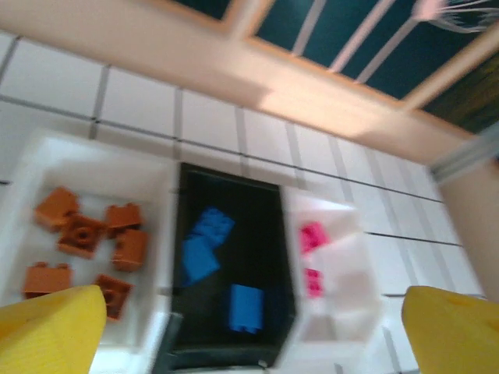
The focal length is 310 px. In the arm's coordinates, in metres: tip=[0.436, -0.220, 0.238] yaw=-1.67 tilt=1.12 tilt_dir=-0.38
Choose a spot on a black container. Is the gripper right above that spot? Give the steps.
Black container: pixel (250, 198)
Where the gripper would land: (128, 352)
Error right in the picture ≈ 0.097 m
Error up in the picture ≈ 0.156 m
Picture right, in the arm's axes = (cos(yaw), sin(yaw)) = (cos(-1.67), sin(-1.67)) = (-0.099, -0.995)
Picture up, in the arm's axes = (-sin(yaw), cos(yaw)) = (0.995, -0.099)
Move = error right · picture right + error up · picture up = 0.097 · (-0.099, -0.995) + 0.156 · (0.995, -0.099) = (0.146, -0.112) m
Goal = tip + move = (0.436, -0.220) + (0.146, -0.112) = (0.582, -0.332) m
Length of the move = √(0.146² + (-0.112)²) = 0.184 m
Lined up (within 0.02 m)? 0.184 ≥ 0.02, so no
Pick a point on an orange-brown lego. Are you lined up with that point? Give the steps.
Orange-brown lego: pixel (44, 280)
Where the gripper would land: (128, 352)
Error right in the picture ≈ -0.072 m
Error up in the picture ≈ 0.048 m
Picture right, in the arm's axes = (cos(yaw), sin(yaw)) = (cos(-1.67), sin(-1.67)) = (-0.099, -0.995)
Picture up, in the arm's axes = (-sin(yaw), cos(yaw)) = (0.995, -0.099)
Move = error right · picture right + error up · picture up = -0.072 · (-0.099, -0.995) + 0.048 · (0.995, -0.099) = (0.055, 0.067) m
Goal = tip + move = (0.436, -0.220) + (0.055, 0.067) = (0.491, -0.153) m
Length of the move = √(0.055² + 0.067²) = 0.087 m
Lined up (within 0.02 m)? 0.087 ≥ 0.02, so no
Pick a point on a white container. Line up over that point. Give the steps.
White container: pixel (106, 174)
Where the gripper would land: (128, 352)
Error right in the picture ≈ -0.051 m
Error up in the picture ≈ 0.148 m
Picture right, in the arm's axes = (cos(yaw), sin(yaw)) = (cos(-1.67), sin(-1.67)) = (-0.099, -0.995)
Picture up, in the arm's axes = (-sin(yaw), cos(yaw)) = (0.995, -0.099)
Move = error right · picture right + error up · picture up = -0.051 · (-0.099, -0.995) + 0.148 · (0.995, -0.099) = (0.152, 0.036) m
Goal = tip + move = (0.436, -0.220) + (0.152, 0.036) = (0.588, -0.184) m
Length of the move = √(0.152² + 0.036²) = 0.156 m
Lined up before moving (within 0.02 m)? 0.156 ≥ 0.02, so no
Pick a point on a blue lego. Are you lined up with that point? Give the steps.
Blue lego: pixel (246, 299)
Where the gripper would land: (128, 352)
Error right in the picture ≈ 0.106 m
Error up in the picture ≈ 0.054 m
Picture right, in the arm's axes = (cos(yaw), sin(yaw)) = (cos(-1.67), sin(-1.67)) = (-0.099, -0.995)
Picture up, in the arm's axes = (-sin(yaw), cos(yaw)) = (0.995, -0.099)
Move = error right · picture right + error up · picture up = 0.106 · (-0.099, -0.995) + 0.054 · (0.995, -0.099) = (0.043, -0.111) m
Goal = tip + move = (0.436, -0.220) + (0.043, -0.111) = (0.479, -0.331) m
Length of the move = √(0.043² + (-0.111)²) = 0.119 m
Lined up (within 0.02 m)? 0.119 ≥ 0.02, so no
